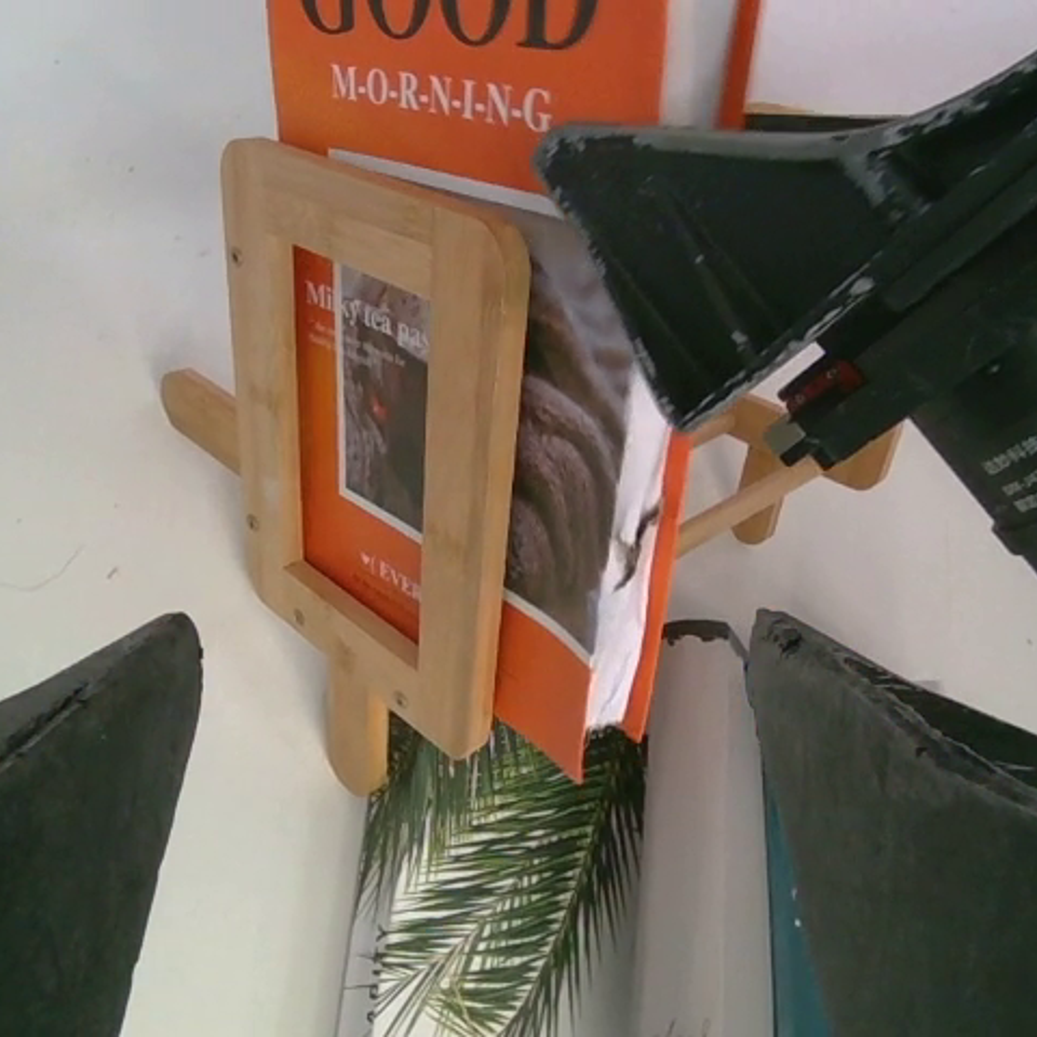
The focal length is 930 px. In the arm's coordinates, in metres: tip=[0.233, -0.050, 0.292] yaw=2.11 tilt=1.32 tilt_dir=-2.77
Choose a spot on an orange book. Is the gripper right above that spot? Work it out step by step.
Orange book: pixel (422, 85)
Spot straight below the gripper: (92, 795)
Offset right in the picture ≈ 0.018 m
Offset up in the picture ≈ 0.182 m
Picture right, in the arm's axes = (cos(yaw), sin(yaw)) = (cos(2.11), sin(2.11)) = (-0.513, 0.858)
Picture up, in the arm's axes = (-sin(yaw), cos(yaw)) = (-0.858, -0.513)
Move = offset right × picture right + offset up × picture up = 0.018 × (-0.513, 0.858) + 0.182 × (-0.858, -0.513) = (-0.165, -0.078) m
Goal = tip + move = (0.233, -0.050) + (-0.165, -0.078) = (0.068, -0.128) m
Distance to move = √((-0.165)² + (-0.078)²) = 0.183 m
Lined up (within 0.02 m)? 0.183 ≥ 0.02, so no
